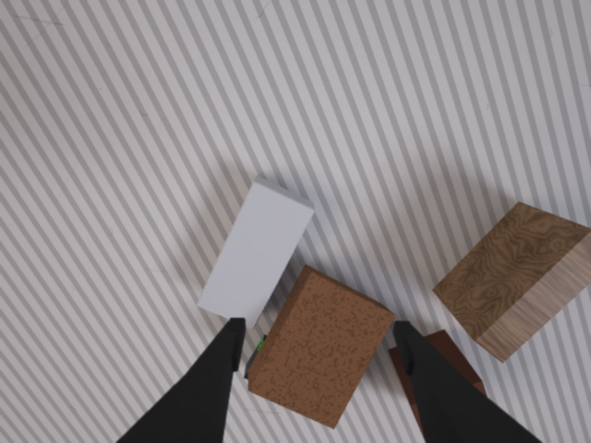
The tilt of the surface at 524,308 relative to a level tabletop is 0 deg.
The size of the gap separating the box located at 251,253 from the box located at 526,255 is 11 centimeters.
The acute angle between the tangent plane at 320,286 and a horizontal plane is 13 deg.
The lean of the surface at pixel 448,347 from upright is 0 deg.
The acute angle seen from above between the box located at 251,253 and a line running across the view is 64 deg.
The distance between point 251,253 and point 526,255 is 17 centimeters.
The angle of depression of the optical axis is 74 deg.
